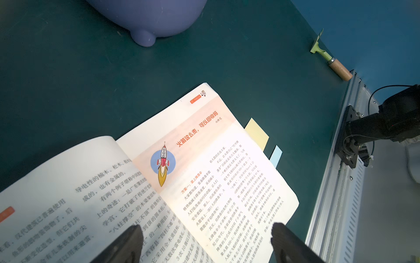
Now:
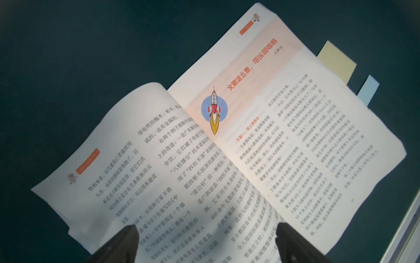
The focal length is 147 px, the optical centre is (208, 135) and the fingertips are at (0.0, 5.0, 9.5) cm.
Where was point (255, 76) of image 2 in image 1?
[200, 137]
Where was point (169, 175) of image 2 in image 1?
[107, 237]
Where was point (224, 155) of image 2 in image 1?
[169, 208]
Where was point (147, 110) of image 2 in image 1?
[91, 166]
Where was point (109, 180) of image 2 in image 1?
[20, 246]
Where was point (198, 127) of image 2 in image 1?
[145, 182]
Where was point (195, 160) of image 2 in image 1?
[138, 218]
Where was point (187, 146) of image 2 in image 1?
[131, 204]
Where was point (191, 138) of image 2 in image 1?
[137, 195]
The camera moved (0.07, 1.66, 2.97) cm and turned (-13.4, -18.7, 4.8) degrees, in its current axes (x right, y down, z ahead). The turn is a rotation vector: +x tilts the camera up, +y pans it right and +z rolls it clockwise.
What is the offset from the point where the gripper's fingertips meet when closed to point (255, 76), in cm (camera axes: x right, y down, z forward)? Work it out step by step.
Same point in image 1: (200, 137)
Lens distortion: small, but non-square pixels can throw off triangulation
Estimated depth: about 17.8 cm
Right of the camera: about 5.8 cm
Down from the camera: about -6.7 cm
From the fingertips = (right, down, depth) - fingertips = (5.8, -6.7, 17.8) - (0.0, 5.0, 9.5) = (5.8, -11.7, 8.3) cm
Between the fingers? no
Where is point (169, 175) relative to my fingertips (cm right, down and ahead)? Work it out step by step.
Same point in image 1: (107, 237)
Lens distortion: small, but non-square pixels can throw off triangulation
Estimated depth: about 13.6 cm
Right of the camera: about -3.5 cm
Down from the camera: about 3.5 cm
From the fingertips = (right, down, depth) - fingertips = (-3.5, 3.5, 13.6) - (0.0, 5.0, 9.5) = (-3.5, -1.5, 4.1) cm
Between the fingers? no
